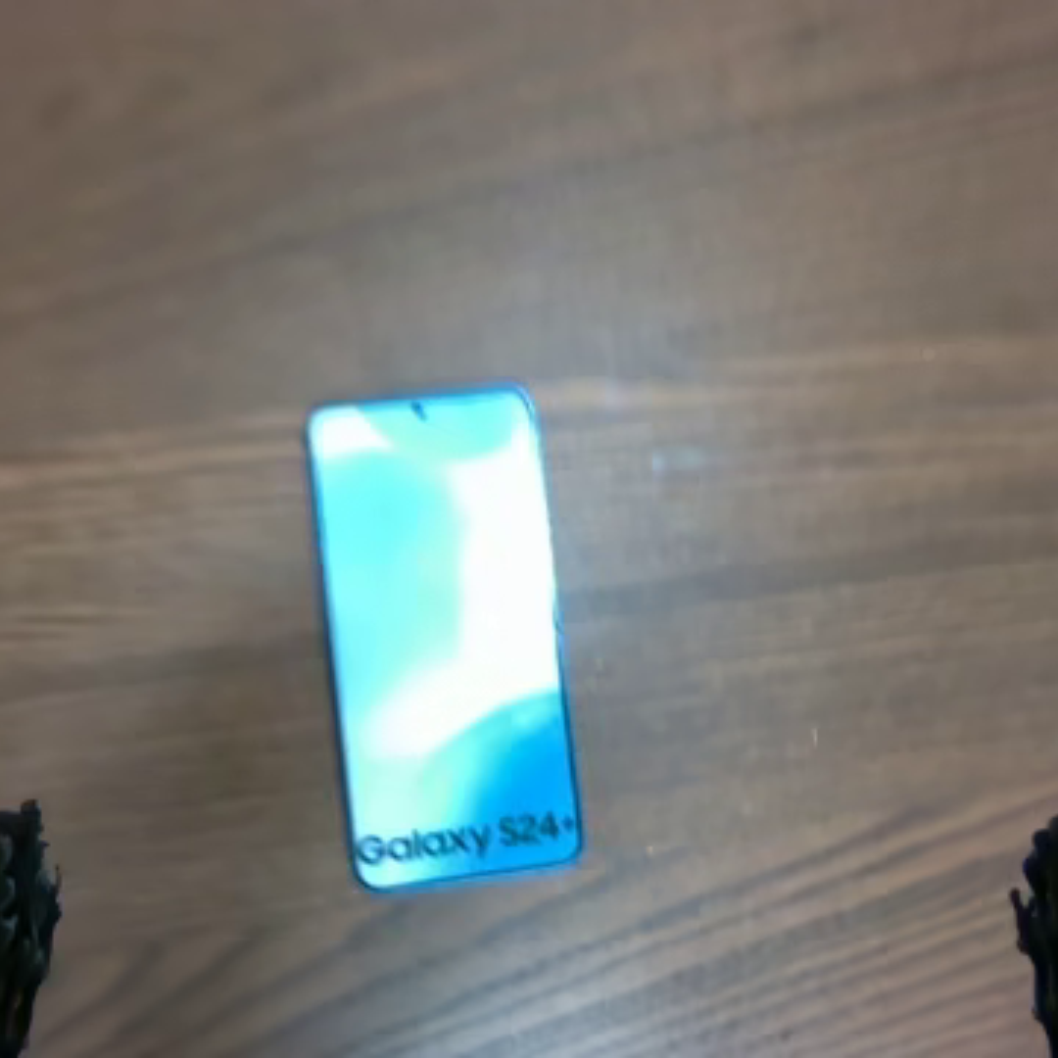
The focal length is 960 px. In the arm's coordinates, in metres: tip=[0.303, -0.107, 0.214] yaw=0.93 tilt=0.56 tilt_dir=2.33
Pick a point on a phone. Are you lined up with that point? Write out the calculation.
Phone: at (445, 630)
Spot straight below the gripper: (438, 693)
Gap right in the picture ≈ 0.002 m
Gap up in the picture ≈ 0.020 m
Picture right, in the arm's axes = (cos(yaw), sin(yaw)) = (cos(0.93), sin(0.93)) = (0.598, 0.802)
Picture up, in the arm's axes = (-sin(yaw), cos(yaw)) = (-0.802, 0.598)
Move = gap right · picture right + gap up · picture up = 0.002 · (0.598, 0.802) + 0.020 · (-0.802, 0.598) = (-0.015, 0.014) m
Target = tip + move = (0.303, -0.107) + (-0.015, 0.014) = (0.288, -0.093) m
Length of the move = √((-0.015)² + 0.014²) = 0.021 m
Lined up (within 0.02 m)? 0.021 ≥ 0.02, so no
